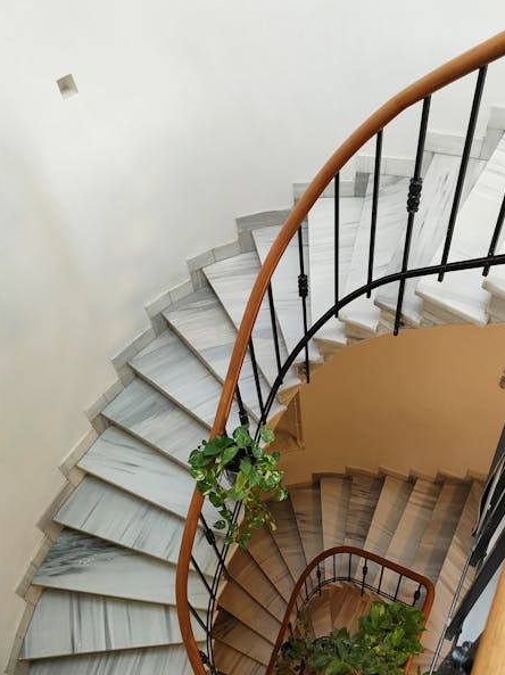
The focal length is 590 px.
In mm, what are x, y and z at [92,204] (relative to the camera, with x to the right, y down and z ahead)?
(-1014, -845, 3736)

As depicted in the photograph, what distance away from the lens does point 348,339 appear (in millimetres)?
3278

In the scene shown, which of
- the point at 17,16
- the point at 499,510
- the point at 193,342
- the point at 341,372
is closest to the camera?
the point at 499,510

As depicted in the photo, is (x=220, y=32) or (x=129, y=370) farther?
(x=129, y=370)

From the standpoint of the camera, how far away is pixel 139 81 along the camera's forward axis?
3.65 metres

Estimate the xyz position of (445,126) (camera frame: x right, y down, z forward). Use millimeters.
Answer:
(1291, -1409, 3898)

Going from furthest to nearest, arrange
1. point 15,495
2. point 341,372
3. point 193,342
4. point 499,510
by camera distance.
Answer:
point 341,372 → point 193,342 → point 15,495 → point 499,510

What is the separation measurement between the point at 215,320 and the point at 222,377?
1.69 feet

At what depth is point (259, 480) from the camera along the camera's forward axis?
8.11 ft

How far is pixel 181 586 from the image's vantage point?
294cm

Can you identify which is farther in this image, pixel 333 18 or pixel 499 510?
pixel 333 18

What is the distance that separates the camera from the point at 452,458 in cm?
556

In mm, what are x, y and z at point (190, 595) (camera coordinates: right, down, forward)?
(-383, 1597, 3641)

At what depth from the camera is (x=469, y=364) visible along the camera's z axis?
15.8ft

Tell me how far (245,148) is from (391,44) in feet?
3.95

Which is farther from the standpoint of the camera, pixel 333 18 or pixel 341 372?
pixel 341 372

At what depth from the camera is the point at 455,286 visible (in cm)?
278

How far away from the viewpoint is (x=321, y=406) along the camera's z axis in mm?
5668

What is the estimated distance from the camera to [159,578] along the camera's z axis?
379 cm

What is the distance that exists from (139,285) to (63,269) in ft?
2.34

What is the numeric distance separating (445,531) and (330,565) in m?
1.14

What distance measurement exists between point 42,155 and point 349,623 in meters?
5.40

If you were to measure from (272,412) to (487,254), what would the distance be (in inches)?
61.7
